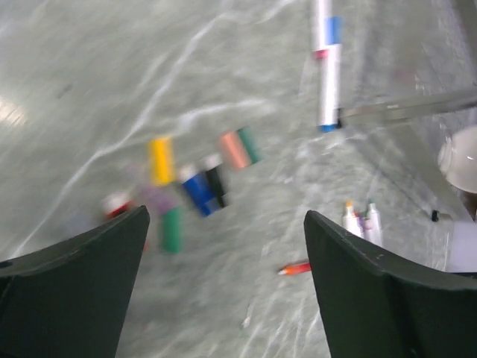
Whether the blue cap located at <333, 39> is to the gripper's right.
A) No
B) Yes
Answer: B) Yes
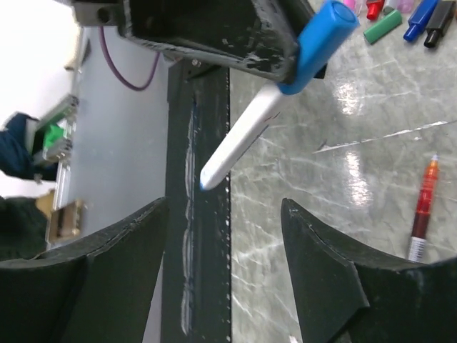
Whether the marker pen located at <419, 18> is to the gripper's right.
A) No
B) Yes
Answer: B) Yes
